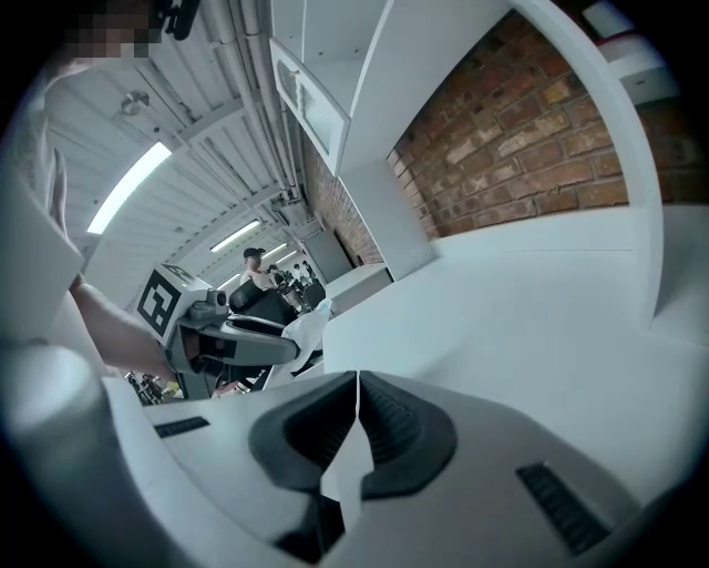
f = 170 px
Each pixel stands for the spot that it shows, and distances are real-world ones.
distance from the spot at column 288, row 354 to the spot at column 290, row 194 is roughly 3512 millimetres
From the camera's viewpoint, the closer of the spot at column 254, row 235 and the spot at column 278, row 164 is the spot at column 278, row 164.
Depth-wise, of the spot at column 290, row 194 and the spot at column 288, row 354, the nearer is the spot at column 288, row 354.
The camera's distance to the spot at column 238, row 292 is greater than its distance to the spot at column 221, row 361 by 1037 millimetres.
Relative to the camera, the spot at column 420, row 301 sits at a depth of 430 millimetres.
